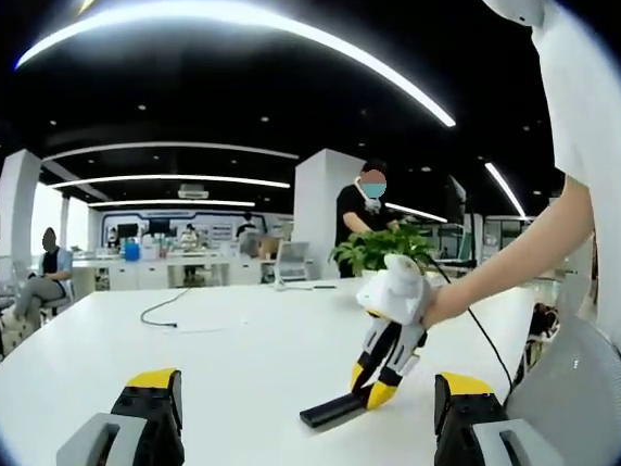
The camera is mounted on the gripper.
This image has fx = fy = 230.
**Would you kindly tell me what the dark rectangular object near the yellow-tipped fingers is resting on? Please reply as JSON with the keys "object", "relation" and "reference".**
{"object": "dark rectangular object", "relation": "on", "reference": "white table"}

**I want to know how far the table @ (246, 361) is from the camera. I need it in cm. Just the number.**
37.8

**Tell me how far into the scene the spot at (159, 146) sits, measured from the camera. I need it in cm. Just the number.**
299.3

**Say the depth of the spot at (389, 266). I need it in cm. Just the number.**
24.6

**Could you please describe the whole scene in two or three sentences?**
A large white table fills the foreground of an open office with a dark ceiling and long strips of white light. A white and black gripping device with yellow tips is touching a dark rectangular object on the table, and a leafy green plant and a cable are also visible. Further back, one person stands near the plant, another sits at the left, and there are more desks behind them.

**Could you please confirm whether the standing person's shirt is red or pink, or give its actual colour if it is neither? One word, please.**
Black

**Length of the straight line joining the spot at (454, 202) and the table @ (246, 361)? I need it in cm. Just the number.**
185.6

